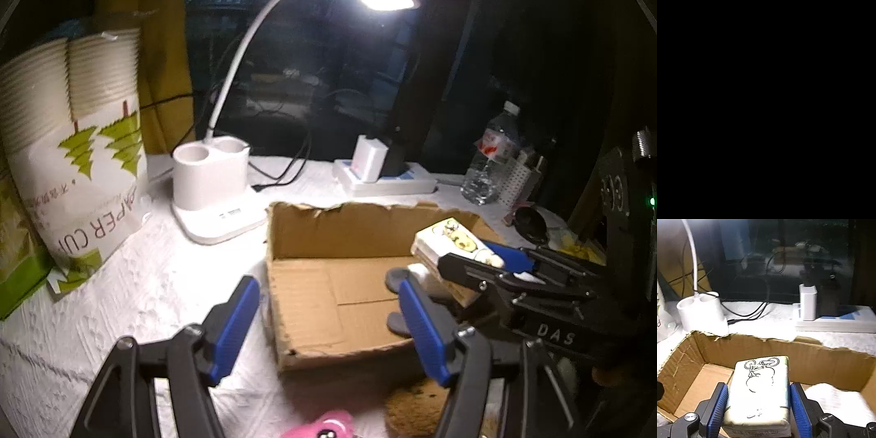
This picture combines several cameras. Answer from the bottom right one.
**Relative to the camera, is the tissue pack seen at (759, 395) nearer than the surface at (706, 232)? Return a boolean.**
true

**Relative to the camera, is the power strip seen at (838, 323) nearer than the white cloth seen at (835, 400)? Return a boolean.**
false

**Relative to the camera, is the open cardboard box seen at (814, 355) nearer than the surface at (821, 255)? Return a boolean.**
true

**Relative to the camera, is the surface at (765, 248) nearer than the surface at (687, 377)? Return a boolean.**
false

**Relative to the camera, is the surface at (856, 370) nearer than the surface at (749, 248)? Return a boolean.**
true

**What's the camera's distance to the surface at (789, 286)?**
The depth of the surface at (789, 286) is 450mm.

